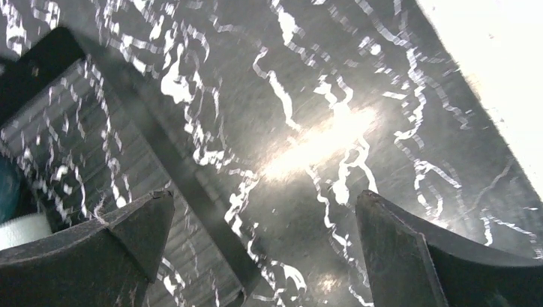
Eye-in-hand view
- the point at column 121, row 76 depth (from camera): 33.7 cm.
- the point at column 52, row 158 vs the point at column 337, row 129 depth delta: 6.6 cm.
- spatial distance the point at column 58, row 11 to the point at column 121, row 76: 11.9 cm.
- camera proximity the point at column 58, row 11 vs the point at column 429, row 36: The point at column 429, row 36.
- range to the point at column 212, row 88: 32.2 cm.
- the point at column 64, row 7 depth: 36.5 cm.
